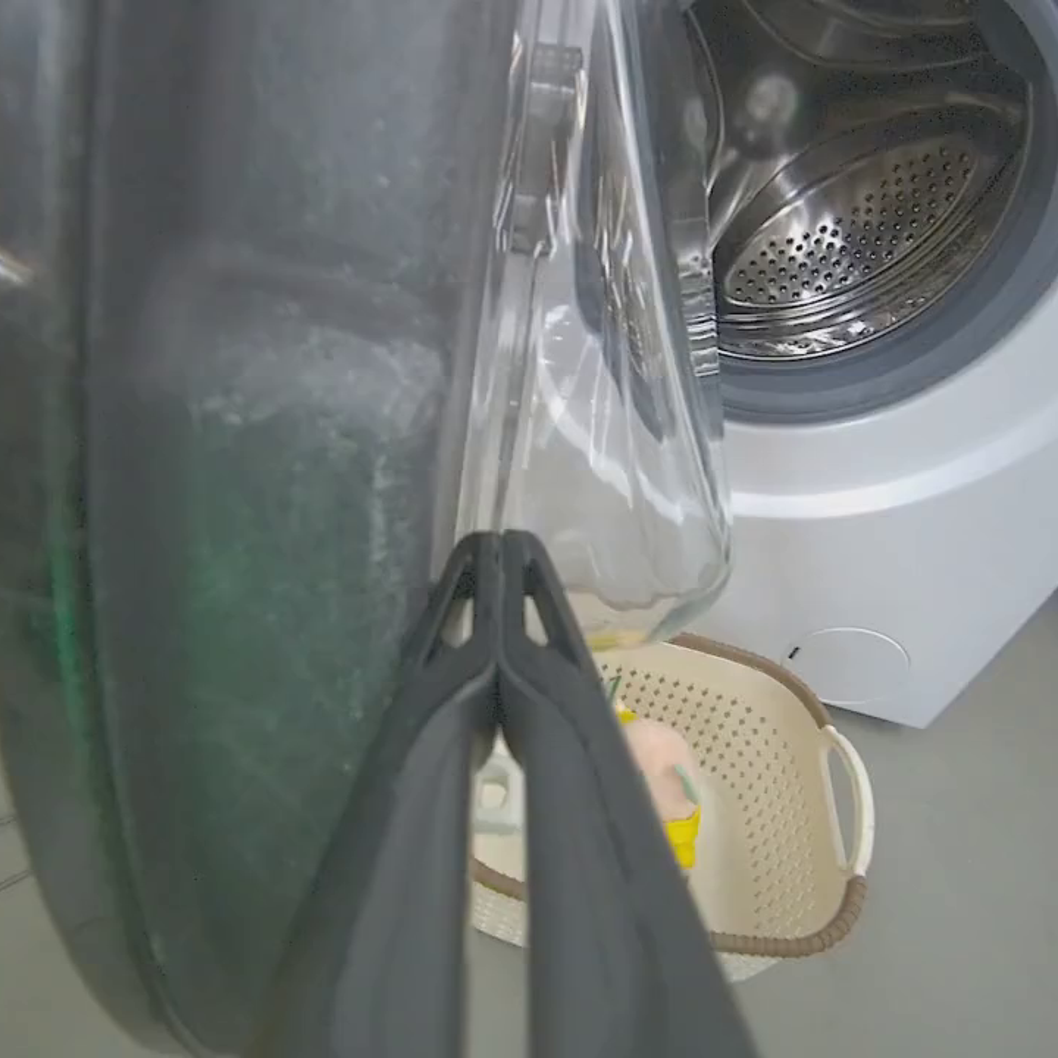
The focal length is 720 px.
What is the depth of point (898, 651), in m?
0.653
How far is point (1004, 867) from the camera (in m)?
0.639
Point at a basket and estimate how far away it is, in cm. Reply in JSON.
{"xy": [779, 876], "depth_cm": 53.3}
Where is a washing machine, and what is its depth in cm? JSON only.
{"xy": [1021, 247], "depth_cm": 45.0}
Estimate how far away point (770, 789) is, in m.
0.596
